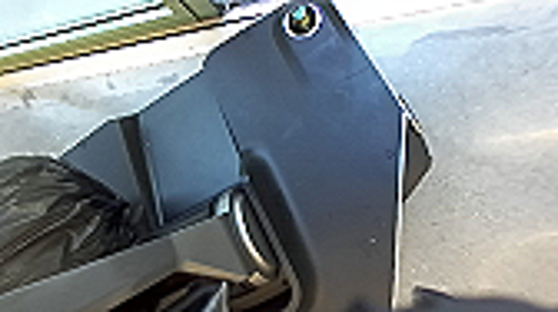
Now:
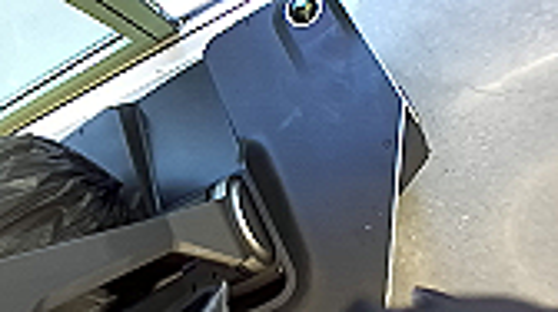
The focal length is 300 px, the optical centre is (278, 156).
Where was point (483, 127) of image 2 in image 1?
[492, 208]
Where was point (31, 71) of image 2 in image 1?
[64, 8]
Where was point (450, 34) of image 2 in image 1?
[491, 106]
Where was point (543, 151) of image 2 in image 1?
[542, 250]
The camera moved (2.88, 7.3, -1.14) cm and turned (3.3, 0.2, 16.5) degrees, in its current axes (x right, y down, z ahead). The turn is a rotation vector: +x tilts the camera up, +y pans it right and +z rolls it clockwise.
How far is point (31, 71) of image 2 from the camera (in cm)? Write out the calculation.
Match in image 1: (64, 8)
Lens distortion: small
Without the rotation = (64, 8) rotated by (-3.3, -0.2, -16.5) degrees = (37, 93)
Parallax in y = 93 - 71 = 22 px
Pixels from centre = 93 - 156 = -63 px
Depth = (focal length * move down - pixels from centre * move ahead) / parallax = (300 * 7.3 - (-63) * (-1.14)) / 22 = (2190 - 71.82) / 22 = 2118.18 / 22 = 96.3 cm
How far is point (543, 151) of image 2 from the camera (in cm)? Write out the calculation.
Match in image 1: (542, 250)
Lens distortion: small
Without the rotation = (542, 250) rotated by (-3.3, -0.2, -16.5) degrees = (562, 189)
Parallax in y = 189 - 151 = 38 px
Pixels from centre = 189 - 156 = 33 px
Depth = (focal length * move down - pixels from centre * move ahead) / parallax = (300 * 7.3 - 33 * (-1.14)) / 38 = (2190 - (-37.62)) / 38 = 2227.62 / 38 = 58.6 cm
